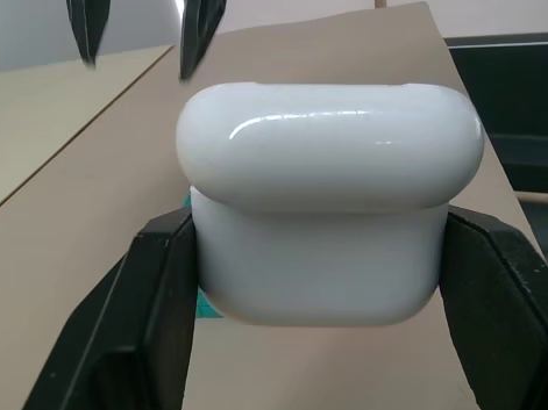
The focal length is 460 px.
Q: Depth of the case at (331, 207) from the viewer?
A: The case at (331, 207) sits about 7.7 centimetres away.
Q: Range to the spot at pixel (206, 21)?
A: The spot at pixel (206, 21) sits about 19.1 centimetres away.
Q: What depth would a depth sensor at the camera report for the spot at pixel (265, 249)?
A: The depth is 8.6 centimetres.
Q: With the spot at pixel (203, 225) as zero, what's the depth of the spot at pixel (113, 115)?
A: Roughly 40.2 centimetres farther from the camera.
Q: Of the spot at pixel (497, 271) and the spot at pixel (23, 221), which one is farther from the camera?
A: The spot at pixel (23, 221) is further.
